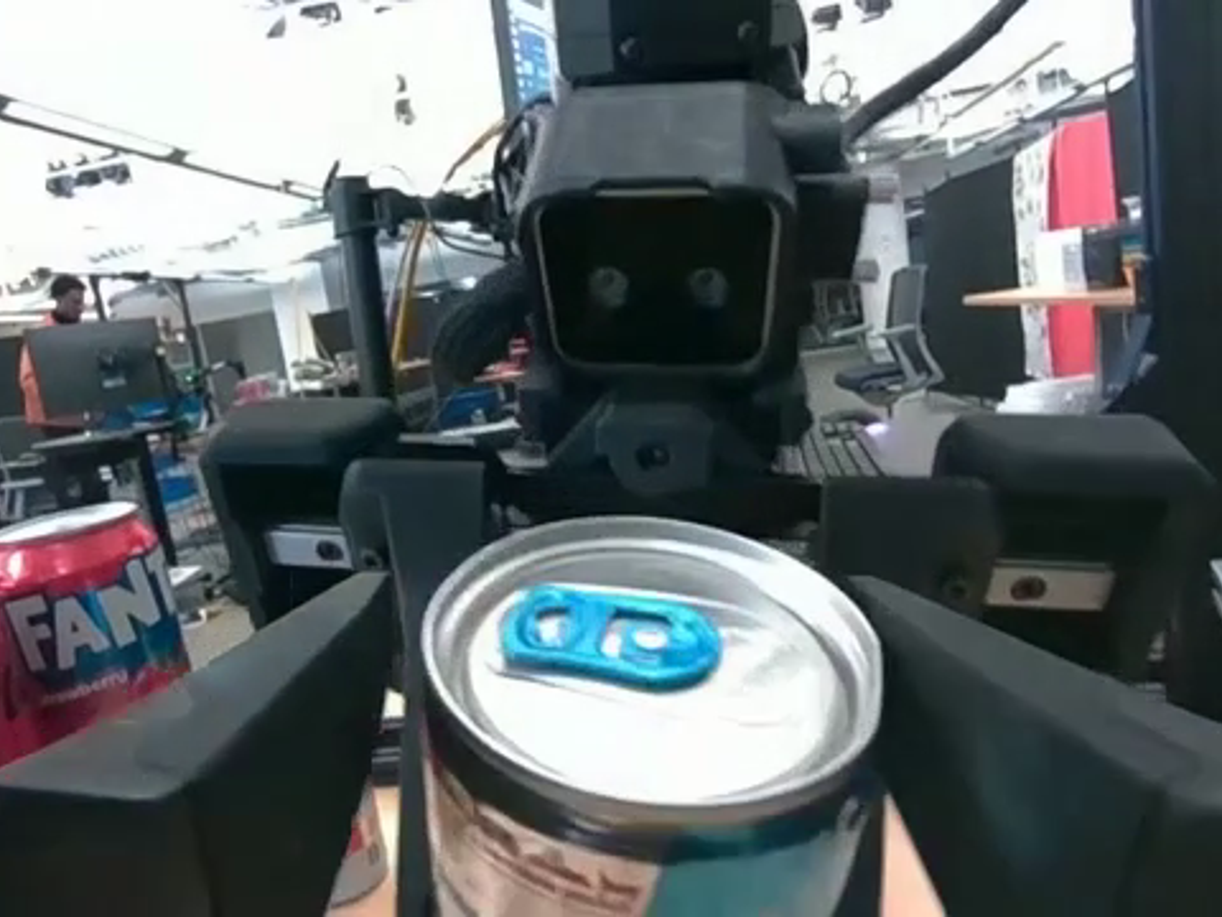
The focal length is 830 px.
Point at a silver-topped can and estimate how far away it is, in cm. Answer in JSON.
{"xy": [650, 658], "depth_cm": 9.2}
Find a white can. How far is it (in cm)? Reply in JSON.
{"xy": [362, 874], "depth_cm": 48.7}
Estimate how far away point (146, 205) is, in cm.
516.8
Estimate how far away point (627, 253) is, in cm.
15.1
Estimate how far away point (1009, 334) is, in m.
4.36
